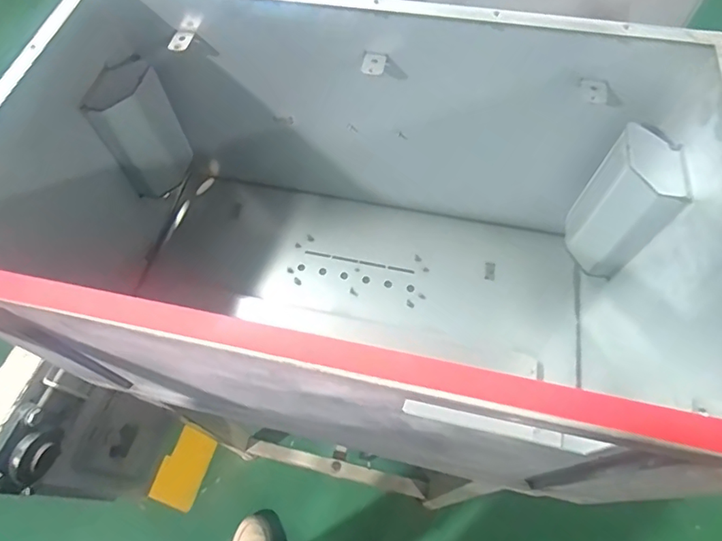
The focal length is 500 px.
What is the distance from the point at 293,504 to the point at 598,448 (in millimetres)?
980

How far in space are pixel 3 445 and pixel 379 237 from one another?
1.579ft

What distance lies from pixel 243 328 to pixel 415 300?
0.358m

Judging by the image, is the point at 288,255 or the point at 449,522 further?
the point at 449,522

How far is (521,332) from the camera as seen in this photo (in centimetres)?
59.8

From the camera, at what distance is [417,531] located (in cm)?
116.9

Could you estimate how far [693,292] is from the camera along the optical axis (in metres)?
0.387

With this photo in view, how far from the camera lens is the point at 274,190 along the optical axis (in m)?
0.682

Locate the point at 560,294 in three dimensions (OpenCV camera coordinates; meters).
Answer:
(0.234, 0.027, 0.611)

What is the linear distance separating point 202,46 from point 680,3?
17.43 inches

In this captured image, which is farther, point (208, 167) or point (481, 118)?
point (208, 167)

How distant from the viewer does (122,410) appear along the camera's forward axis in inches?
29.42

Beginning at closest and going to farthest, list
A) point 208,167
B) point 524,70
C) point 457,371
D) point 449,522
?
point 457,371
point 524,70
point 208,167
point 449,522

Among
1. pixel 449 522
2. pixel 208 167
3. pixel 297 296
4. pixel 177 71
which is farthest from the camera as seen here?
pixel 449 522

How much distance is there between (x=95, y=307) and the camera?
10.92 inches

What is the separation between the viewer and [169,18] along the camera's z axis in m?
0.449

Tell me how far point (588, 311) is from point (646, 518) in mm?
835

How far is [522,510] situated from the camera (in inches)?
46.49

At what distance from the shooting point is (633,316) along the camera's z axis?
0.481 metres

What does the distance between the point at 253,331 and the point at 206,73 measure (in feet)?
1.138

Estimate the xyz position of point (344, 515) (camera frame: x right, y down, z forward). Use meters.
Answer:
(-0.040, 0.544, 1.178)

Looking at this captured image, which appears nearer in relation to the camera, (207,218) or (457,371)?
(457,371)

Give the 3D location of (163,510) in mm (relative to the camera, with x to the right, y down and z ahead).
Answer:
(-459, 548, 1188)
